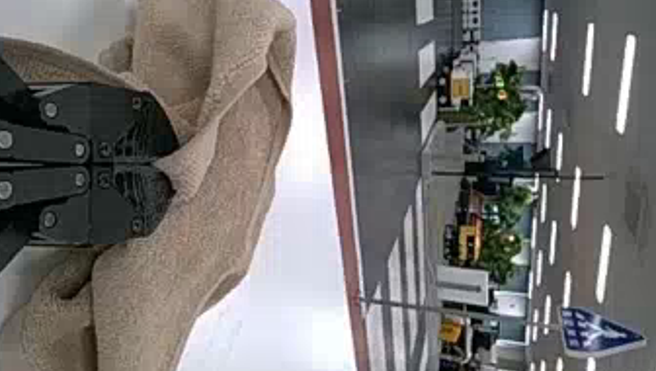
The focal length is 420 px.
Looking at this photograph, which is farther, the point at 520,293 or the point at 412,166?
the point at 520,293

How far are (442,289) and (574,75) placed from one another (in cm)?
520.2

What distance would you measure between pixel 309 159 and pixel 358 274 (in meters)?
3.211

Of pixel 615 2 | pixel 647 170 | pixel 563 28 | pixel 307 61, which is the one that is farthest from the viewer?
pixel 563 28

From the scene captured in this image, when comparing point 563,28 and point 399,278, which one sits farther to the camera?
point 563,28

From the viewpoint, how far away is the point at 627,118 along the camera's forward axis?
17.853 ft

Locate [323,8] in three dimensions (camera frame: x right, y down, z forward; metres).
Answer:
(-0.033, -1.196, 2.800)

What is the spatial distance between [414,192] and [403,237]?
1024mm

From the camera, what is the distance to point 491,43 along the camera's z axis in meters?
12.906

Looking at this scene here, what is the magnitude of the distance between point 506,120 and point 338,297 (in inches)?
349.38

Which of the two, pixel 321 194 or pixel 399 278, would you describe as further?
pixel 399 278

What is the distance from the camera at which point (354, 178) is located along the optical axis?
3.563 meters

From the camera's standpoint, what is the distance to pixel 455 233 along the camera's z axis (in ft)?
30.837

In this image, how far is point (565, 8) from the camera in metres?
9.785

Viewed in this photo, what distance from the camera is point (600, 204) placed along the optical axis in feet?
21.953

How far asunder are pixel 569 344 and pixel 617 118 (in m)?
4.182

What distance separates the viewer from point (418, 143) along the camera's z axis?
655.4cm

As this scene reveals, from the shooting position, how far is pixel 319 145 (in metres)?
0.608

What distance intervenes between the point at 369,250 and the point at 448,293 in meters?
4.115

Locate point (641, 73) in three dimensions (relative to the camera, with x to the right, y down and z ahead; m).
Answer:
(3.725, -1.336, 4.982)

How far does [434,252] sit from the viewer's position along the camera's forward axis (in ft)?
26.031

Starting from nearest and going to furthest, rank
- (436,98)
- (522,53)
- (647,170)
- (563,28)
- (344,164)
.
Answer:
(344,164), (647,170), (436,98), (563,28), (522,53)

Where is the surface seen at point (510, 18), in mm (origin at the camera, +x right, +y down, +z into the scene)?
(5494, -5029, 12515)
